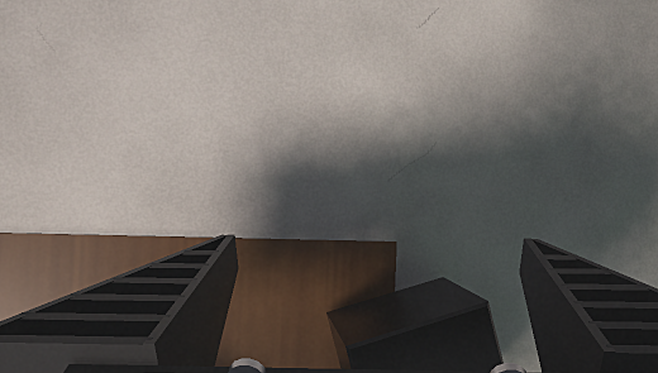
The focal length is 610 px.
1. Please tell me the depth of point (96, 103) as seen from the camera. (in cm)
15.9 cm
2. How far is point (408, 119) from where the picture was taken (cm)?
17.0 cm
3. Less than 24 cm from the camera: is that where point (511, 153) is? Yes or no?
yes
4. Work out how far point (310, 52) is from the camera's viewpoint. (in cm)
16.6 cm
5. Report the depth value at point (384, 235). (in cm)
17.0 cm
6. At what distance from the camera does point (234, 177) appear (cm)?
16.4 cm
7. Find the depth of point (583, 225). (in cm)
17.8 cm
